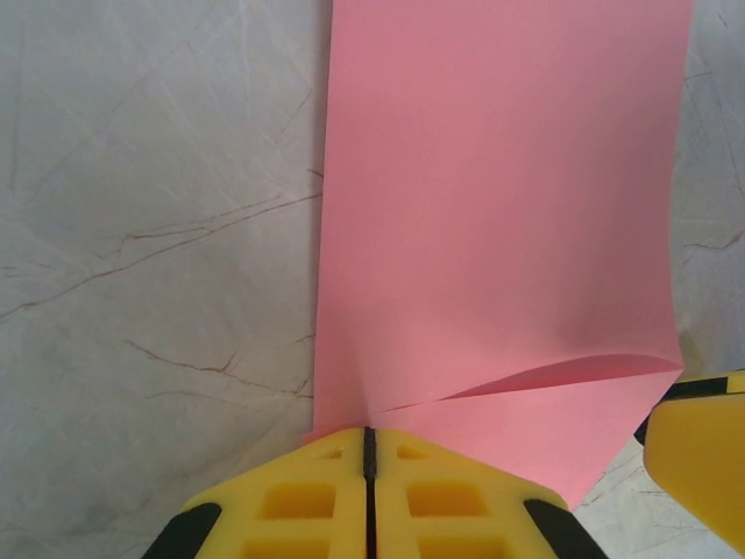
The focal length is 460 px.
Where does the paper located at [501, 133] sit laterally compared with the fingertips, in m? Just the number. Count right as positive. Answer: 0.028
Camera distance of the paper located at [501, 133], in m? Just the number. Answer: 0.097
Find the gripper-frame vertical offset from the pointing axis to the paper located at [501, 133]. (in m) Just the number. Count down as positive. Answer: -0.058
